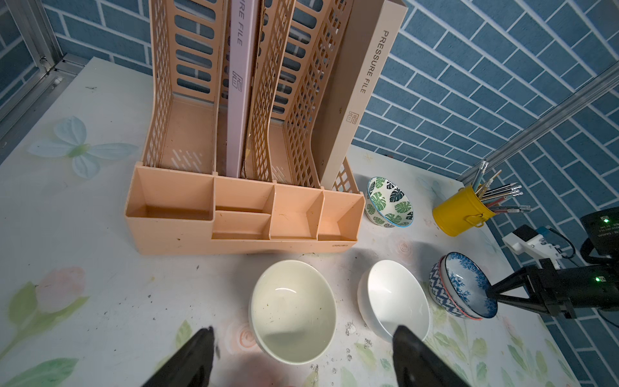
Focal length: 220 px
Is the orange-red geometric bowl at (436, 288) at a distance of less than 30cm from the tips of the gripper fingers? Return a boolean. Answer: False
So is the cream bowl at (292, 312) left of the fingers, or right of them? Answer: Left.
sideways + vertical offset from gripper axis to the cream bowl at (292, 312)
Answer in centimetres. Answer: Left: 1.7cm, then down: 18.7cm.
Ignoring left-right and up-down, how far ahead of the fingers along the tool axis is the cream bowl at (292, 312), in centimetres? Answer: Around 15.2cm.
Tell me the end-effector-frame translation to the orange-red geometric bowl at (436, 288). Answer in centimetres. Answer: Right: 25.6cm, then down: 23.8cm, then forward: 24.1cm.
